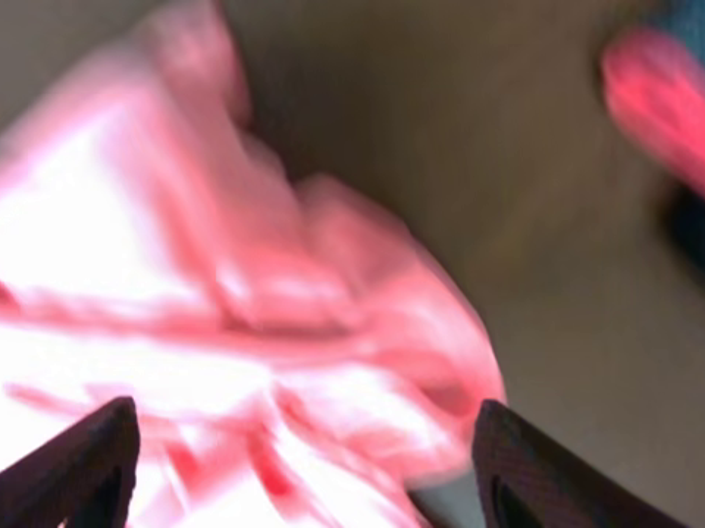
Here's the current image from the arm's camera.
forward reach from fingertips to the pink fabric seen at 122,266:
8 centimeters.
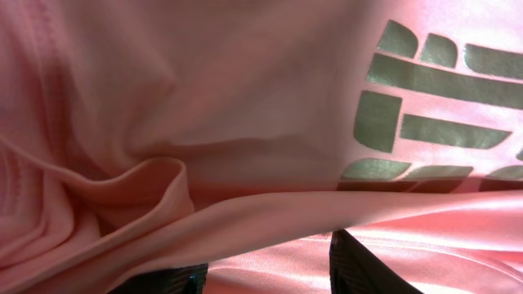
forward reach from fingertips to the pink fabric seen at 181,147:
1 centimeter.
